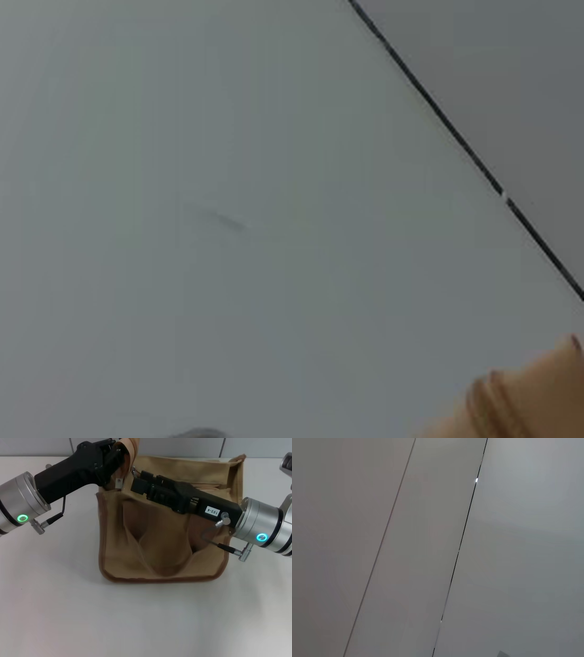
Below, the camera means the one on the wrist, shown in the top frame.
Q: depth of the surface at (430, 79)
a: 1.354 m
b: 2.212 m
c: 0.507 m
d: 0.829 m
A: d
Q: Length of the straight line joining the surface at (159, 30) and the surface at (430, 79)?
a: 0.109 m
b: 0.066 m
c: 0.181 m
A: c
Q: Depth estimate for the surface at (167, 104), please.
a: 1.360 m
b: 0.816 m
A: b
